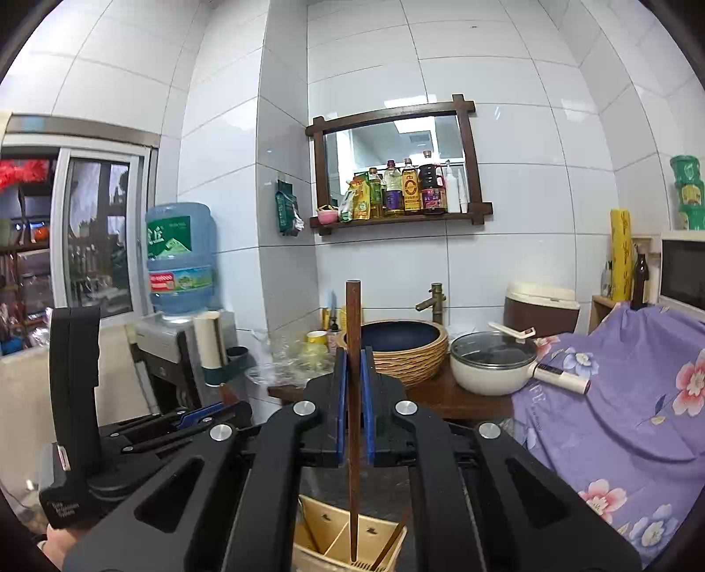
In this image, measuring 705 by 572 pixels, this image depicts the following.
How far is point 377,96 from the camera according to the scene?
105.0 cm

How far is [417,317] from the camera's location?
1127 millimetres

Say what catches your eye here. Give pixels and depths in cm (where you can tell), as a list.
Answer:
- chopstick [353,396]
- shelf bottles [409,187]: 98.9 cm
- holder [334,541]

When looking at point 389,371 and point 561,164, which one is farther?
point 561,164

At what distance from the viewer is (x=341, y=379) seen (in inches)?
3.87

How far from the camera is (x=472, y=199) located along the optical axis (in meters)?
0.957

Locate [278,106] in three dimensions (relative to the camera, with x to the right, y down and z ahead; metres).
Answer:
(-0.307, -0.744, 0.933)

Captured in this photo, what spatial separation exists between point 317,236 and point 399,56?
102.6 centimetres

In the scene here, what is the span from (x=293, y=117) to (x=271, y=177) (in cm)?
38.0

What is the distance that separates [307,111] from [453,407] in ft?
4.623

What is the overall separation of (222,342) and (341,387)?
2.626 feet

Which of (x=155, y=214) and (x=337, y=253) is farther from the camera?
(x=337, y=253)

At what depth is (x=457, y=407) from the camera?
25.62 inches

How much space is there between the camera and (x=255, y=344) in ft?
3.062

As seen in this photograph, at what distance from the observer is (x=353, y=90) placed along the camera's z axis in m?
1.082

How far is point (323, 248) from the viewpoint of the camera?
1238 mm

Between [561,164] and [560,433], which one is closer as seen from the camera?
[560,433]

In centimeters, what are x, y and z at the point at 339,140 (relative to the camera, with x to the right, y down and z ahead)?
(-5.6, -67.7, 115.1)
